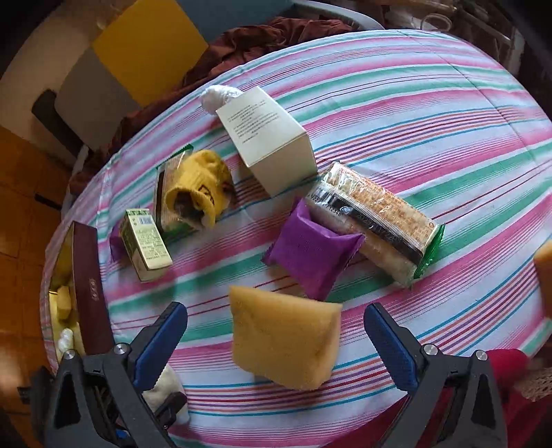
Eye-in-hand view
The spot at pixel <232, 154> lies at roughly 20.7 centimeters from the camera.
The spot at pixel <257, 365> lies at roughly 11.9 centimeters from the camera.
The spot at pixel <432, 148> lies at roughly 14.3 centimeters from the camera.
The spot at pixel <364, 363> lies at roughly 12.2 centimeters from the camera.
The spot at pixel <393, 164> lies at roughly 15.2 centimeters from the camera.
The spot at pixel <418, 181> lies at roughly 14.2 centimeters from the camera.
